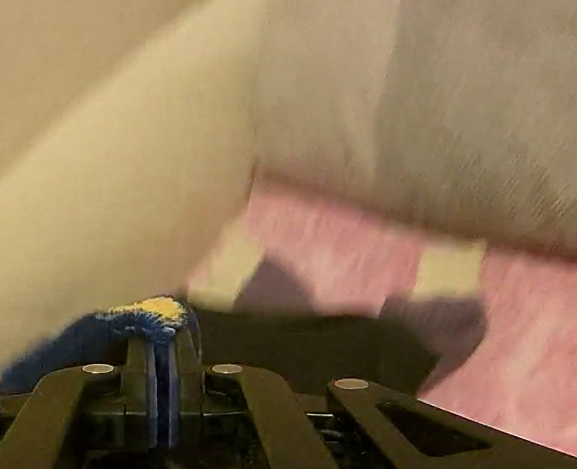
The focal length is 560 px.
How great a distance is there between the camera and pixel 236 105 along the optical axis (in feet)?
2.881

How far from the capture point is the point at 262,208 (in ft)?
2.898

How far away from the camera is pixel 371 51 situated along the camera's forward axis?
2.386 feet

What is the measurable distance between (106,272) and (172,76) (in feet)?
1.043

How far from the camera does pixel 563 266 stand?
0.580 metres

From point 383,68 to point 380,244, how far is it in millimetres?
216

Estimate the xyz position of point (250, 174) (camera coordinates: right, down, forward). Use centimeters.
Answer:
(-5.9, -9.1, 90.0)

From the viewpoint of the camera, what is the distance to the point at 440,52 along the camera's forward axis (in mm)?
674

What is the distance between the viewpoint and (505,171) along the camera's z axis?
58.2cm

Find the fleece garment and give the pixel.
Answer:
[139, 316]

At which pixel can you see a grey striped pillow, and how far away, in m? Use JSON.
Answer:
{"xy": [543, 91], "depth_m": 0.591}

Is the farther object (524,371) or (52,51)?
(52,51)

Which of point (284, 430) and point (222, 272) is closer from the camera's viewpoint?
point (284, 430)

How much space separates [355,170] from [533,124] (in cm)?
23.9

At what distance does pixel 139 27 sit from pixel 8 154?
0.337 meters

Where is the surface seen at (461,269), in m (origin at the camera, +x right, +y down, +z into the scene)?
(0.197, 0.040, 0.638)

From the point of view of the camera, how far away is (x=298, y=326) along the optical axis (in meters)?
0.598

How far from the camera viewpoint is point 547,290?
1.883 ft

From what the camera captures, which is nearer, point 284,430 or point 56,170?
point 284,430
